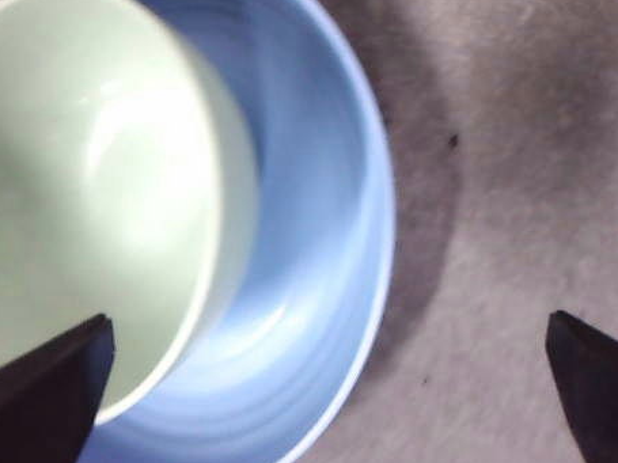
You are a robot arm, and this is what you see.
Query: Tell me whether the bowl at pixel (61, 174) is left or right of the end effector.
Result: My answer: left.
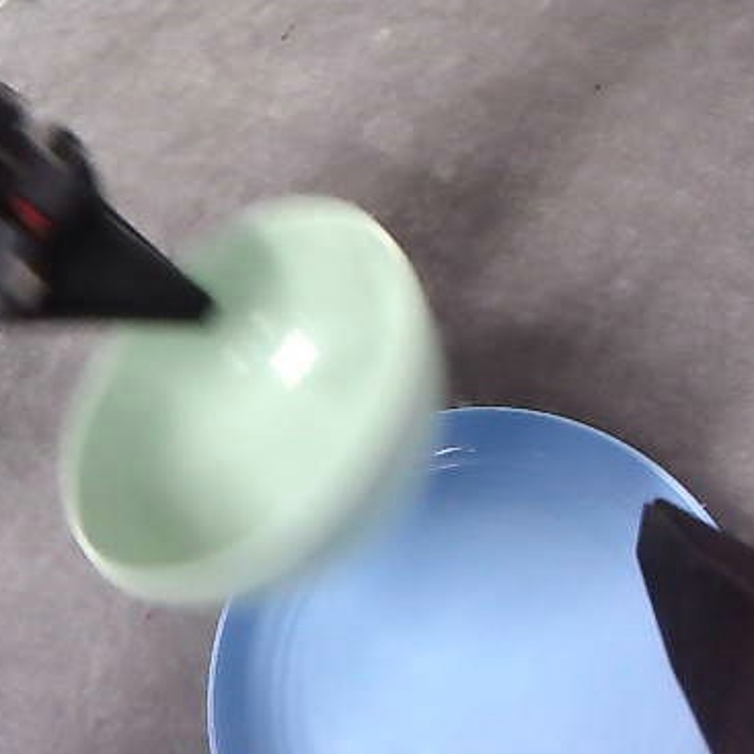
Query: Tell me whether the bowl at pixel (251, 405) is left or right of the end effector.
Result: My answer: left.
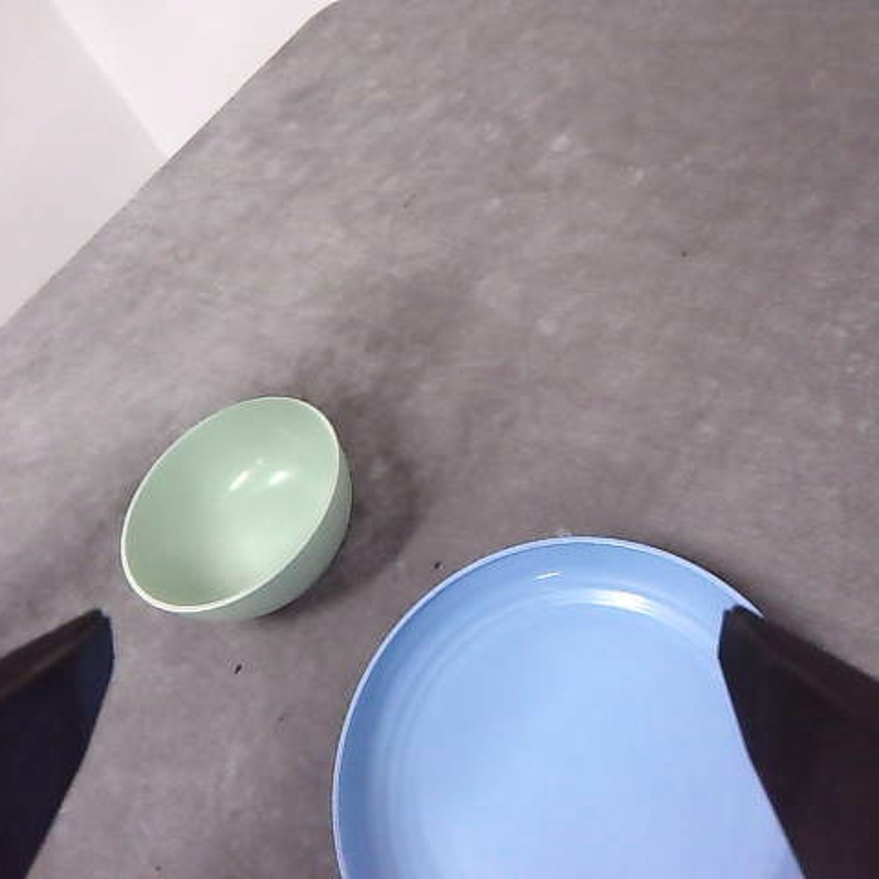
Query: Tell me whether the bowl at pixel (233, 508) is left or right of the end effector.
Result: My answer: left.
